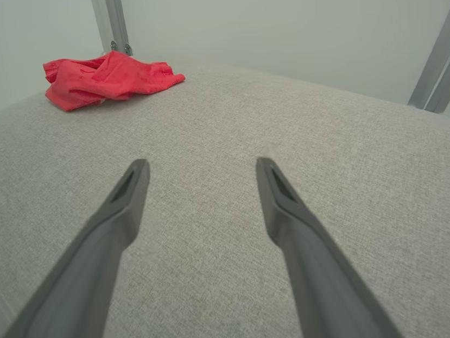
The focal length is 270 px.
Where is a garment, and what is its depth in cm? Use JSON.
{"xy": [112, 76], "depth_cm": 38.5}
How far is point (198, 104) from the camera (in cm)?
38.5
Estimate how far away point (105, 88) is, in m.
0.369
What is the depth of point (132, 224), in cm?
8.6
